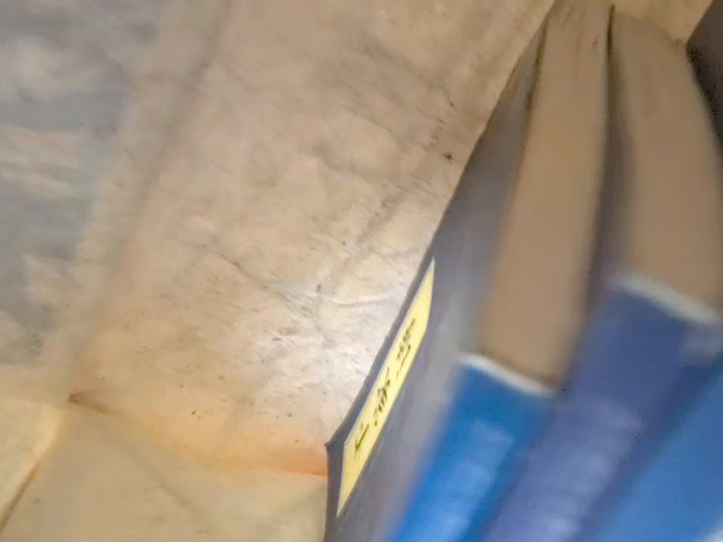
Question: The spot at pixel (299,150) — depth?
A) 8.8 centimetres
B) 13.8 centimetres
Answer: B) 13.8 centimetres

Question: How much distance separates the camera from the spot at pixel (561,495)?
A) 0.7 centimetres
B) 6.2 centimetres
C) 1.4 centimetres
D) 3.0 centimetres
Answer: B) 6.2 centimetres

Question: Depth reading at the spot at pixel (308,13)?
A) 8.1 centimetres
B) 12.8 centimetres
Answer: B) 12.8 centimetres

Question: More than 20 centimetres between the camera and the spot at pixel (293,0)?
A) Yes
B) No
Answer: B) No

Question: What depth does the camera see the spot at pixel (428,480) at?
A) 14.4 centimetres
B) 6.2 centimetres
C) 4.0 centimetres
D) 9.4 centimetres
Answer: B) 6.2 centimetres

Question: Quick one: depth of the spot at pixel (435,65)?
A) 12.6 centimetres
B) 7.7 centimetres
C) 20.7 centimetres
Answer: A) 12.6 centimetres

